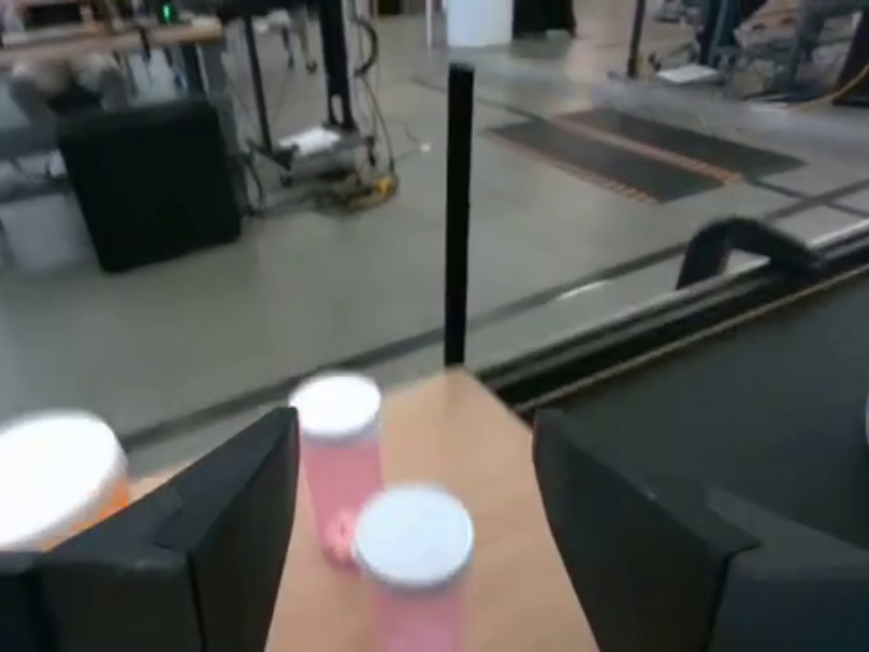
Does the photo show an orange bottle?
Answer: Yes.
